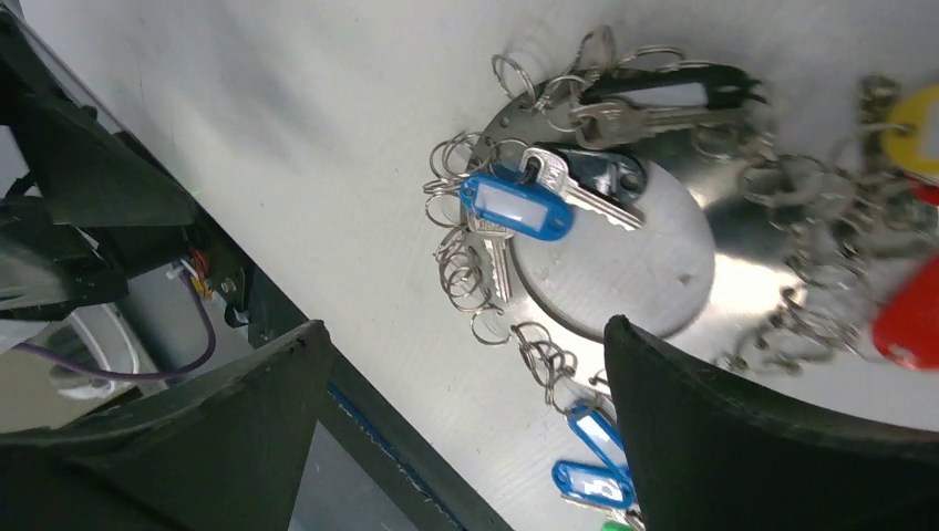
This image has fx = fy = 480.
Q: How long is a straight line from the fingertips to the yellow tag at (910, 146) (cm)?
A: 12.9
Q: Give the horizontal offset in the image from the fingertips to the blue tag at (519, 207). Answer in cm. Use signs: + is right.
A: 2.2
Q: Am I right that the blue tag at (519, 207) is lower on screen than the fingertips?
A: no
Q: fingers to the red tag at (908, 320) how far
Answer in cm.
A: 13.1
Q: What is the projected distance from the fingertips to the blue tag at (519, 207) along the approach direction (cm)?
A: 6.5
